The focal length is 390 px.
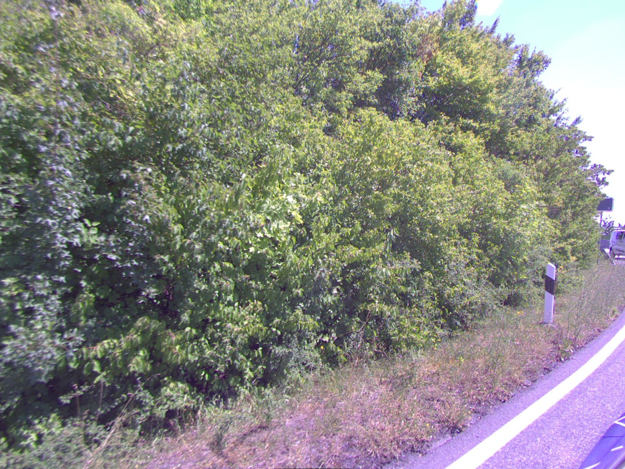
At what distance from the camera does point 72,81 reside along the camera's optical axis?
2238 mm

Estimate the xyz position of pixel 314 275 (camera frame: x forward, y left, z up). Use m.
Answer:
(4.18, -0.02, -0.42)

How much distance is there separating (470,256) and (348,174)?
353cm

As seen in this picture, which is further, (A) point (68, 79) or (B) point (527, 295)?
(B) point (527, 295)

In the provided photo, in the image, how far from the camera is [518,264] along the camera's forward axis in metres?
8.65

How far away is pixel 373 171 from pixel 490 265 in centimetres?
353

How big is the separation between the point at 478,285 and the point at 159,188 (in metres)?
4.85

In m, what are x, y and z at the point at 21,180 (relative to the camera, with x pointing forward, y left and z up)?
(2.52, 1.88, 0.34)

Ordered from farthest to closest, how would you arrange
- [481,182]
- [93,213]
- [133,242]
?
[481,182], [93,213], [133,242]

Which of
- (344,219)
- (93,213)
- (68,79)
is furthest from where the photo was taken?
(344,219)

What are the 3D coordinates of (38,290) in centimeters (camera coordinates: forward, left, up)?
(290, 203, -40)

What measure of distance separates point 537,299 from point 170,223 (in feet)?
29.4

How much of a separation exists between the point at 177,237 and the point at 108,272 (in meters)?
0.59

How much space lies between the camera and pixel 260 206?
13.2ft

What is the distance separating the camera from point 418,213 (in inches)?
230

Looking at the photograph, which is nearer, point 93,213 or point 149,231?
point 149,231

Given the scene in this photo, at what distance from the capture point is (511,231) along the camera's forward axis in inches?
296

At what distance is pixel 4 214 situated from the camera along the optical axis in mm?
2630

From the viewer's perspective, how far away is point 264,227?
3.88 meters

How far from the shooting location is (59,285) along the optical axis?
2.81 meters

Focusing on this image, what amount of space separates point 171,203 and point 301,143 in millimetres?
2171

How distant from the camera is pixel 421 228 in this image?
19.4 feet
